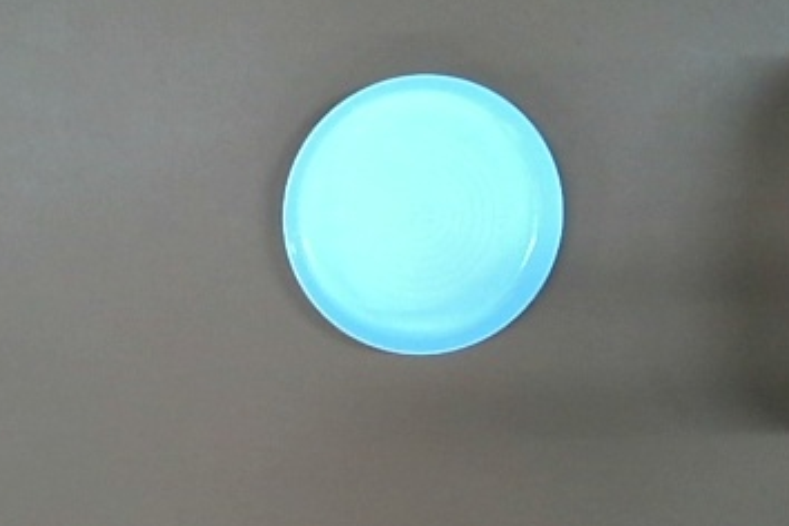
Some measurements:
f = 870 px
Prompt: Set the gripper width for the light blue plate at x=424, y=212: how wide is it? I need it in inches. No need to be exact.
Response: 7 inches

